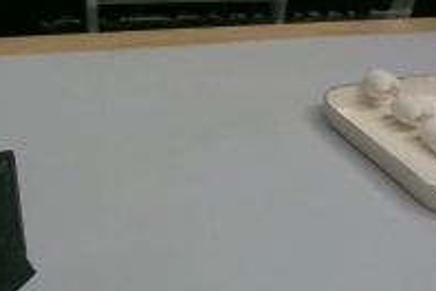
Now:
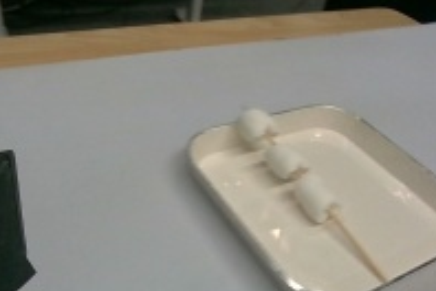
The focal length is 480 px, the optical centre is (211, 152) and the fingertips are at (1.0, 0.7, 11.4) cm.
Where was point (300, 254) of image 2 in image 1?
[433, 176]
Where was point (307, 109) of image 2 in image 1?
[422, 77]
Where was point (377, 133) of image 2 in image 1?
out of view
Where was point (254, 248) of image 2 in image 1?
[394, 167]
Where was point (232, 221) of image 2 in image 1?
[371, 151]
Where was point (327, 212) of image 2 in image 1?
out of view
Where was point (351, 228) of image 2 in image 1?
out of view
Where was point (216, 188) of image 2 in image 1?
[356, 125]
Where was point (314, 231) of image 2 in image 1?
out of view
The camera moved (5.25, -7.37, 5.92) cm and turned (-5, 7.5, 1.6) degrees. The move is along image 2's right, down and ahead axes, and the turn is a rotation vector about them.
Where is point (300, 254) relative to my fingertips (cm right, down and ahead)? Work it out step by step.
Match in image 1: (433, 176)
Lens distortion: small
With the camera's turn undone = (433, 176) rotated by (5, -7.5, -1.6) degrees = (361, 129)
Parallax in y = 129 − 254 = -125 px
Pixels from centre = 129 − 152 = -23 px
Depth = (focal length × move down − pixels from centre × move ahead) / parallax = (480 × (-7.37) − (-23) × 5.92) / (-125) = (-3537.6 − (-136.16)) / (-125) = -3401.44 / (-125) = 27.2 cm
Right of the camera = (x − centre x) × depth / focal length = (300 − 211) × 27.2 / 480 = 5.0 cm
Down from the camera = (y − centre y) × depth / focal length = (254 − 152) × 27.2 / 480 = 5.8 cm
Offset = (right, down, depth) − fingertips = (5.0, 5.8, 27.2) − (1.0, 0.7, 11.4) = (4.0, 5.1, 15.8) cm
Between the fingers? no
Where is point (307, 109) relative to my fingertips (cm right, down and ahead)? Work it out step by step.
Match in image 1: (422, 77)
Lens distortion: small
With the camera's turn undone = (422, 77) rotated by (5, -7.5, -1.6) degrees = (351, 33)
Parallax in y = 33 − 109 = -76 px
Pixels from centre = 33 − 152 = -119 px
Depth = (focal length × move down − pixels from centre × move ahead) / parallax = (480 × (-7.37) − (-119) × 5.92) / (-76) = (-3537.6 − (-704.48)) / (-76) = -2833.12 / (-76) = 37.3 cm
Right of the camera = (x − centre x) × depth / focal length = (307 − 211) × 37.3 / 480 = 7.5 cm
Down from the camera = (y − centre y) × depth / focal length = (109 − 152) × 37.3 / 480 = -3.3 cm
Offset = (right, down, depth) − fingertips = (7.5, -3.3, 37.3) − (1.0, 0.7, 11.4) = (6.5, -4.0, 25.9) cm
Between the fingers? no
